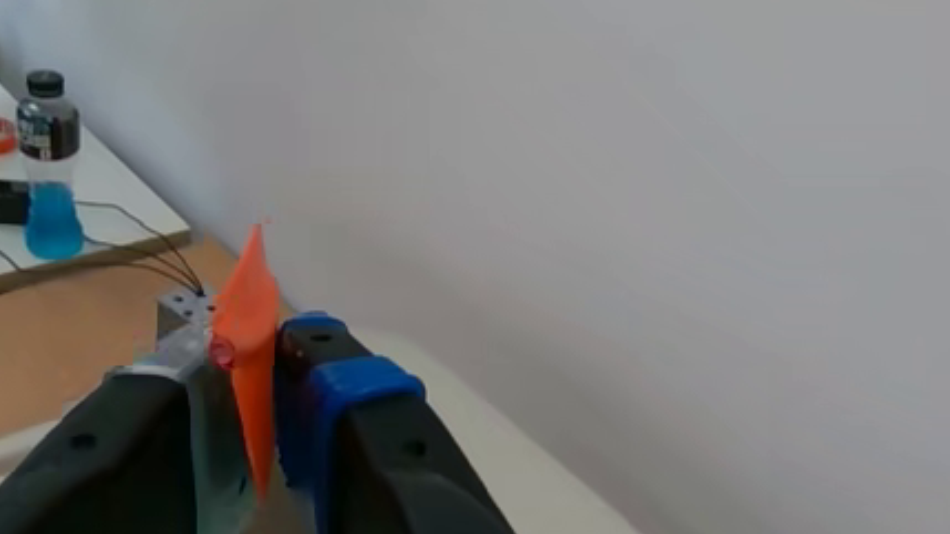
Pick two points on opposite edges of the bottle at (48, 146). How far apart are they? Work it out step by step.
Real size ~ 22.9 cm
Endpoints: (46, 71), (53, 257)
Size in pixels = sqrt((53 - 46)**2 + (257 - 71)**2) = 186 px
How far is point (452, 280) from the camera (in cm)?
83.3
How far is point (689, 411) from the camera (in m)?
0.667
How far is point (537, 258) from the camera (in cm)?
74.6
